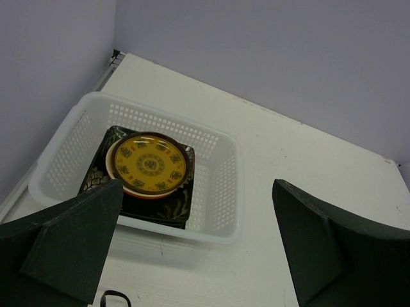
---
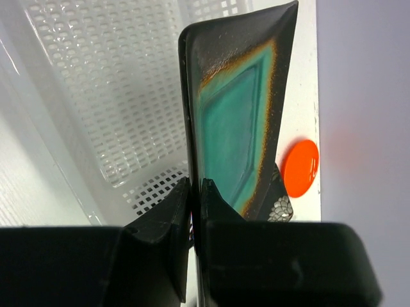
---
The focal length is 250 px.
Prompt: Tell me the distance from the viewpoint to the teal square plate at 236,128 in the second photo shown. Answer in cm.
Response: 22.2

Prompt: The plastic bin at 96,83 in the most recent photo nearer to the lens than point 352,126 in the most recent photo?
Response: yes

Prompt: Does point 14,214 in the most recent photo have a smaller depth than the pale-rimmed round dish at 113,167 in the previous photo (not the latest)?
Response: yes

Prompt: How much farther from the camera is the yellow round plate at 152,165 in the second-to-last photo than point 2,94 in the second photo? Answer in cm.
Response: 21.7

